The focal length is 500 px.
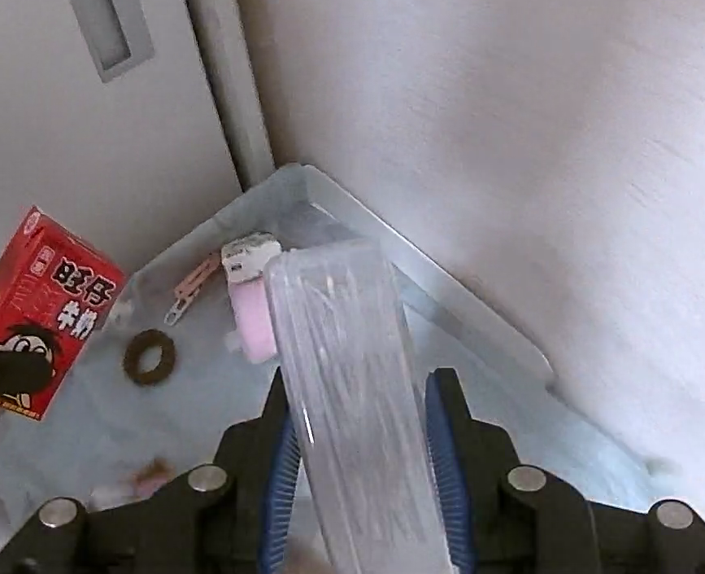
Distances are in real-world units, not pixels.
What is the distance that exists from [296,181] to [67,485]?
36.5cm

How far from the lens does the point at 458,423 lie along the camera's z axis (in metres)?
0.091

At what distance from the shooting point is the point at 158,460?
0.377 meters

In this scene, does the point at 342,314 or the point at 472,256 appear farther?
the point at 472,256

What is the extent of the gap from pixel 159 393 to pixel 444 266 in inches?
10.50

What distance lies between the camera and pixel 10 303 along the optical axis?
198mm

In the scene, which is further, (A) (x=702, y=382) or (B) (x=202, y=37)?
(B) (x=202, y=37)

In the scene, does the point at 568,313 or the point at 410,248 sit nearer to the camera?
the point at 568,313

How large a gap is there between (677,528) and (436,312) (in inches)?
13.65

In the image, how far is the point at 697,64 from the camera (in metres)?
0.130

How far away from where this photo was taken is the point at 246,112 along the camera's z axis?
434 millimetres

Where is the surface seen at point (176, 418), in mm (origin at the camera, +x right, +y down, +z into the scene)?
(-151, 113, 399)

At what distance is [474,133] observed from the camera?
252mm

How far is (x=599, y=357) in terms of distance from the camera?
27.1 cm

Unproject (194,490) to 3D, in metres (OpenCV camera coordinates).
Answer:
(-0.025, 0.032, 0.072)

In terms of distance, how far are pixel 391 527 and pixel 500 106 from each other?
19.7cm

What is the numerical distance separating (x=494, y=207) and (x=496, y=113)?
0.202 feet

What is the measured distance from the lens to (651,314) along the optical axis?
0.710ft

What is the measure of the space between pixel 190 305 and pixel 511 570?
17.13 inches

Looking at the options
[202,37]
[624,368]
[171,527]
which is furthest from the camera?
[202,37]

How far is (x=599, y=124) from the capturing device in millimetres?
182

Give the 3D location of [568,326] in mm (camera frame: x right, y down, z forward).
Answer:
(129, 25, 280)

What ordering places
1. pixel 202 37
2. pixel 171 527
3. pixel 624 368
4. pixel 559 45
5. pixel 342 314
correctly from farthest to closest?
pixel 202 37 → pixel 624 368 → pixel 559 45 → pixel 342 314 → pixel 171 527
